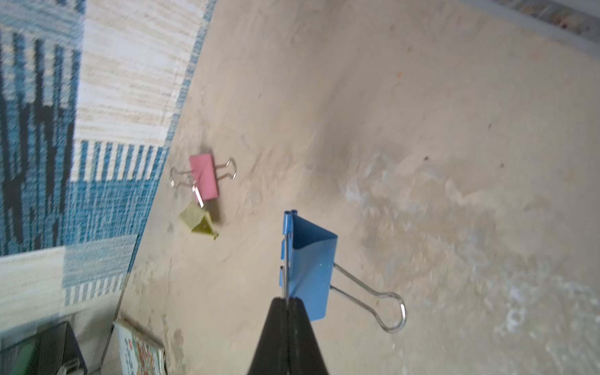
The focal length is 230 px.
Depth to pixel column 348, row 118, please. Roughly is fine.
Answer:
That's 7 inches.
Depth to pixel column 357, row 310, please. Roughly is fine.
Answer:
That's 7 inches.
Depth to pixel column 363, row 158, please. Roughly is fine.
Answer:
That's 7 inches.
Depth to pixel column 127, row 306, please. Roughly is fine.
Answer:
That's 20 inches.
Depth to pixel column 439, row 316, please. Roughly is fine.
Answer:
That's 6 inches.
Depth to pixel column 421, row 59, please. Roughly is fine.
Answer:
That's 6 inches.
